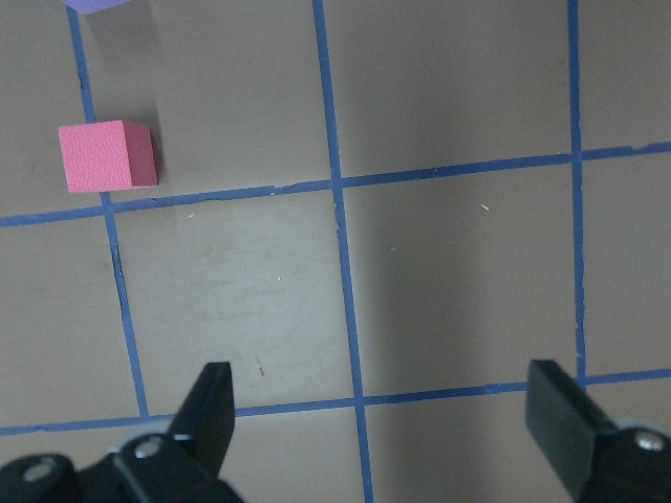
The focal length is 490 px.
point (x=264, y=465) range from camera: 0.557 metres
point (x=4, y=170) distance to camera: 0.507 metres
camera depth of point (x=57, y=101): 0.494 metres
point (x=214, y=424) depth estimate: 0.124 metres
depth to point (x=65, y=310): 0.532 metres
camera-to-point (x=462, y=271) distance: 0.512 metres
